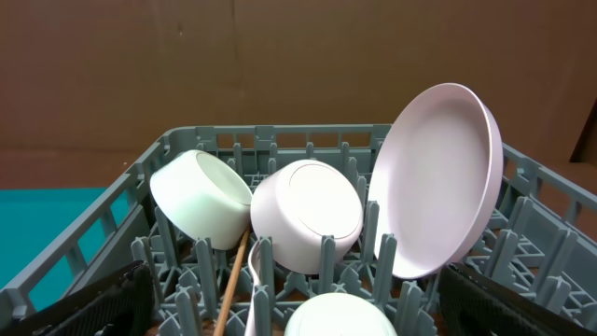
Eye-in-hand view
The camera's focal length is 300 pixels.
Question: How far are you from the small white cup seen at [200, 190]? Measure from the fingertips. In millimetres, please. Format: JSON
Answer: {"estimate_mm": 211}

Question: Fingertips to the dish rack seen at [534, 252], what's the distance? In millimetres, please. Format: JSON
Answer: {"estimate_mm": 372}

